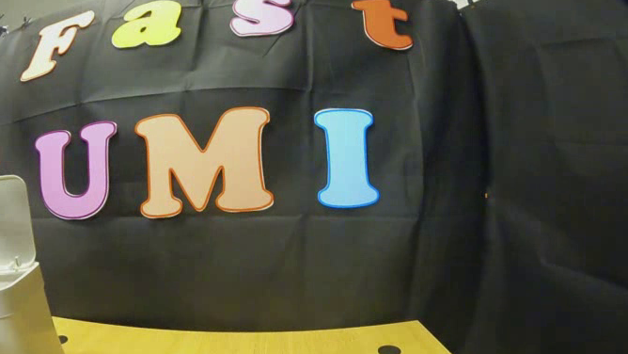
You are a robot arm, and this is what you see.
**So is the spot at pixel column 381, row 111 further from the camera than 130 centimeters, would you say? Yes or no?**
No

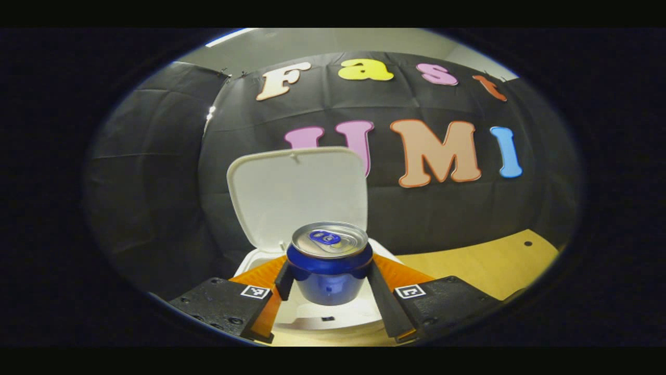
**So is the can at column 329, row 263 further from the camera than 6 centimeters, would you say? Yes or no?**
Yes

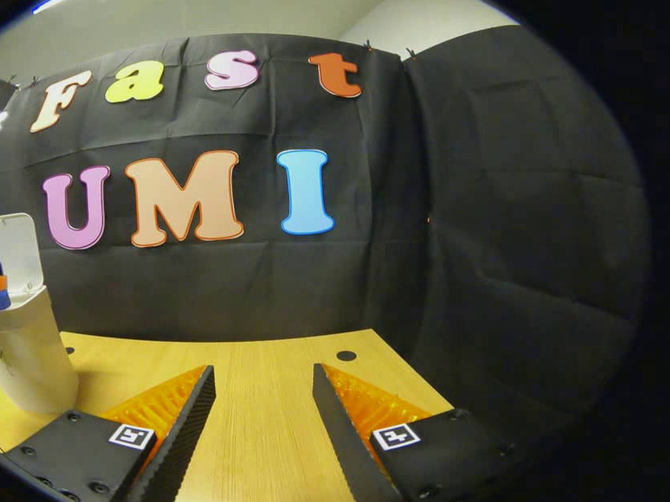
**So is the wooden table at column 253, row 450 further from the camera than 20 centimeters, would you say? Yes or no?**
Yes

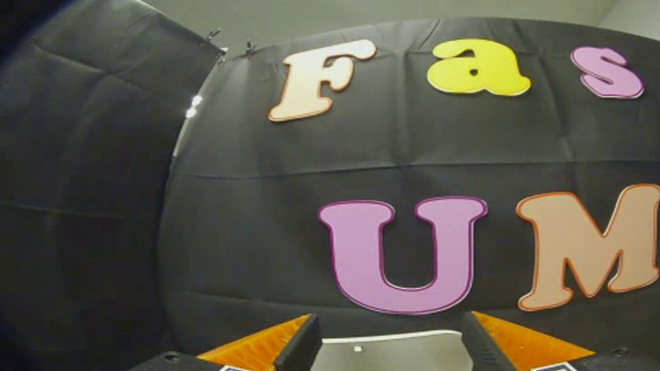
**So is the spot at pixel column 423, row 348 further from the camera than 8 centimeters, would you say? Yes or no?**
Yes

